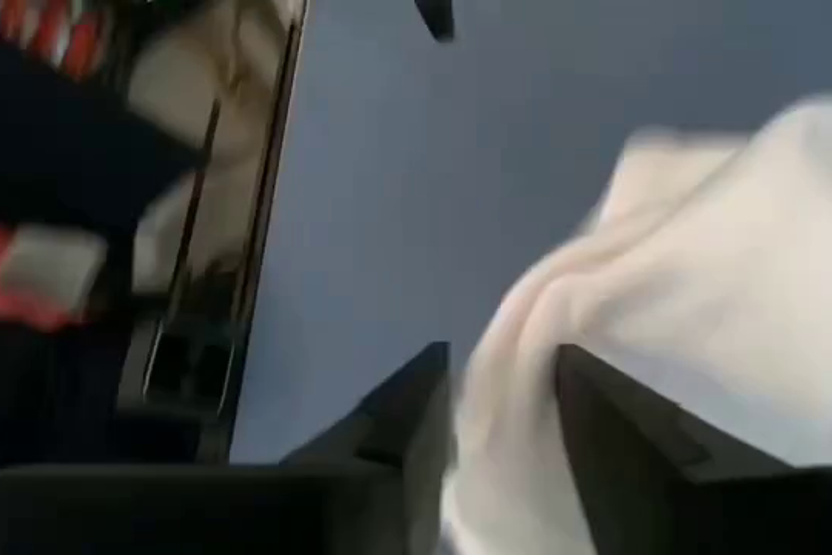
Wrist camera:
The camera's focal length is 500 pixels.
In gripper-forward terms, how far away is the white garment at pixel (706, 287) from the tips? (Unit: centimetres) Number only.
2
State the up/down offset of the white garment at pixel (706, 287) from the gripper's pointing line in the gripper's frame. (Unit: centimetres) Number only. Use signs: + is down.
-1
Looking at the image, how far left or right of the fingertips is the white garment at pixel (706, 287)? (Unit: centimetres) Number only. Positive means right.
5
